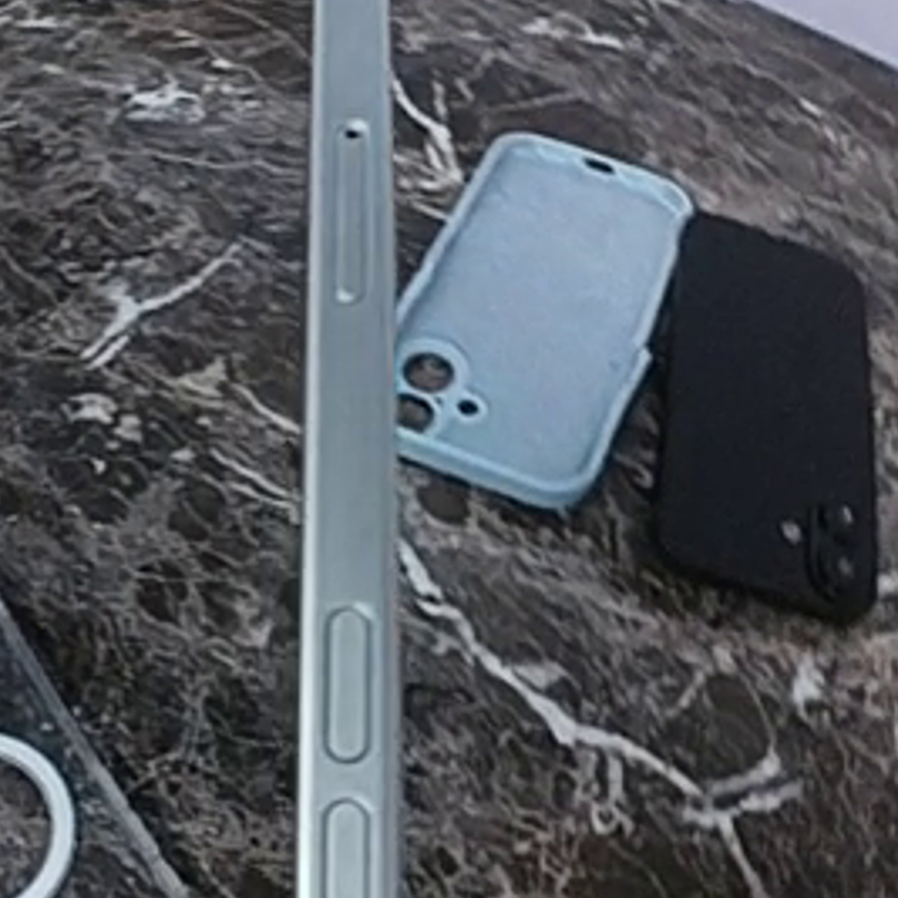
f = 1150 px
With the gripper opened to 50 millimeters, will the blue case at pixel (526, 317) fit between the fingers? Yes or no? no
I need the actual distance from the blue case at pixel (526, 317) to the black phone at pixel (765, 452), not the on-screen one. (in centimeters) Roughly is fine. ~9 centimeters
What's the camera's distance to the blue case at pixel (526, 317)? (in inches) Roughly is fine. ~14 inches
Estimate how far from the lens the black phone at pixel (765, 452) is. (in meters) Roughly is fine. ~0.33 meters
